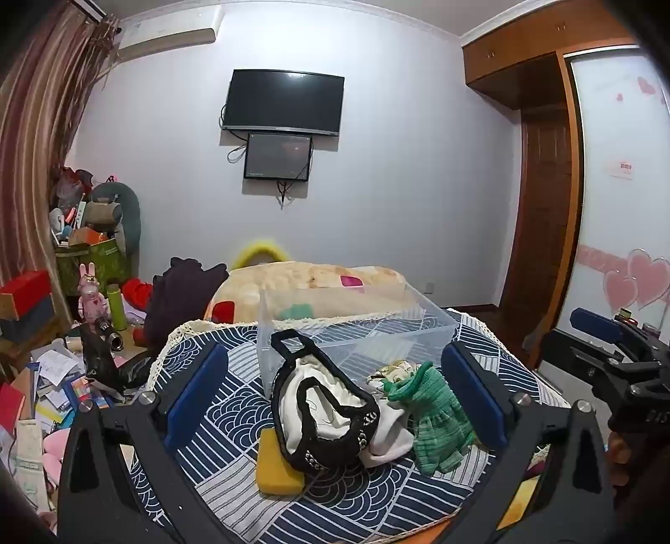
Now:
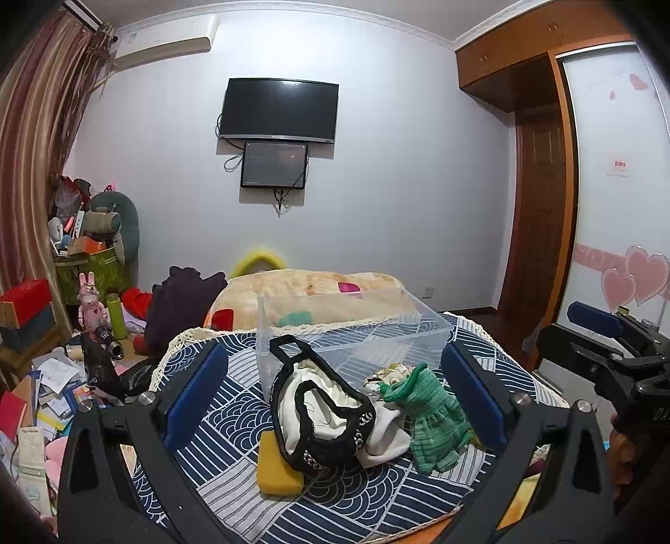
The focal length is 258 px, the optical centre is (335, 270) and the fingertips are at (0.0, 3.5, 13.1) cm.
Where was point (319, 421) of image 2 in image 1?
[321, 420]
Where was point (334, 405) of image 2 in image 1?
[337, 404]
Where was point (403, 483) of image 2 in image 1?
[405, 484]
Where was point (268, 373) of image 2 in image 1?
[269, 368]
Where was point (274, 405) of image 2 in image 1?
[275, 402]
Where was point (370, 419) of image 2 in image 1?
[374, 418]
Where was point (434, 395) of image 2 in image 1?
[440, 394]
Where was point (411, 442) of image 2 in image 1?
[414, 442]
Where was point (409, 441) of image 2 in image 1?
[412, 441]
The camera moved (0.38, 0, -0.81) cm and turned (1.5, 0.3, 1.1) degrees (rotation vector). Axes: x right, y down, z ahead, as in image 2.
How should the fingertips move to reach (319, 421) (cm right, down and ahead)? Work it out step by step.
Match in image 1: (321, 420)
Lens distortion: too large to triangulate
Estimated depth ≈ 18.5 cm
Right of the camera ≈ -1.3 cm
Down from the camera ≈ 12.4 cm
From the fingertips = (right, down, depth) - fingertips = (-1.3, 12.4, 18.5) - (0.0, 3.5, 13.1) = (-1.3, 8.9, 5.4) cm
Between the fingers? no
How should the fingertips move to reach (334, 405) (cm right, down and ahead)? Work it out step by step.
Match in image 1: (337, 404)
Lens distortion: too large to triangulate
Estimated depth ≈ 19.6 cm
Right of the camera ≈ -0.1 cm
Down from the camera ≈ 11.4 cm
From the fingertips = (right, down, depth) - fingertips = (-0.1, 11.4, 19.6) - (0.0, 3.5, 13.1) = (-0.1, 7.9, 6.5) cm
Between the fingers? no
